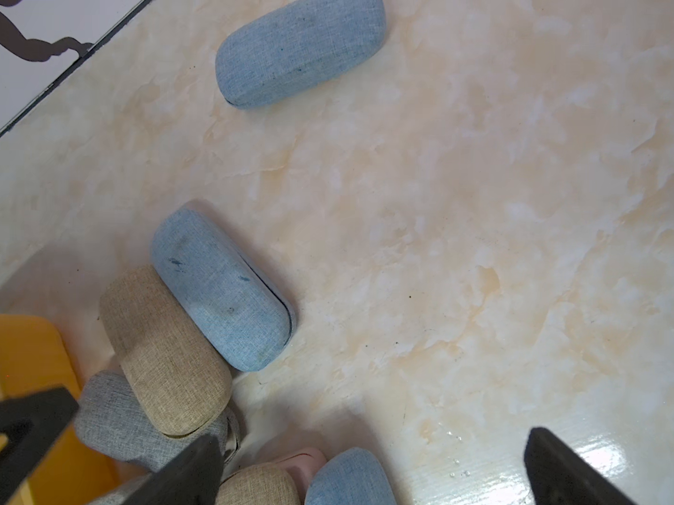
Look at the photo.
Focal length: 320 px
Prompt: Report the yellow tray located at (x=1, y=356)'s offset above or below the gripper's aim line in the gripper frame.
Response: 3.9 inches down

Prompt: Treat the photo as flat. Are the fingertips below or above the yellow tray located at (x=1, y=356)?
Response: below

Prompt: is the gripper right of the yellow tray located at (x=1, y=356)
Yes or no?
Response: yes

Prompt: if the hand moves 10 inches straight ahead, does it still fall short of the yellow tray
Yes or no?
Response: no

